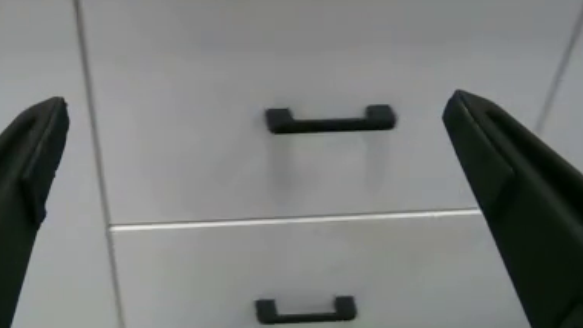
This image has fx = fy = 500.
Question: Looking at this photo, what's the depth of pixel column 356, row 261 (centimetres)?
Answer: 50.6 centimetres

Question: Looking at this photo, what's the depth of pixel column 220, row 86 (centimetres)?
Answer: 37.5 centimetres

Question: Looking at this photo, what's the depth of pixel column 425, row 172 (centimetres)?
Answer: 46.2 centimetres

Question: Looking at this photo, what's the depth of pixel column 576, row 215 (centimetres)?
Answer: 9.7 centimetres

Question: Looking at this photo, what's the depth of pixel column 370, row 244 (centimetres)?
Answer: 49.6 centimetres

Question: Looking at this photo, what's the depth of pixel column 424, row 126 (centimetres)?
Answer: 43.3 centimetres

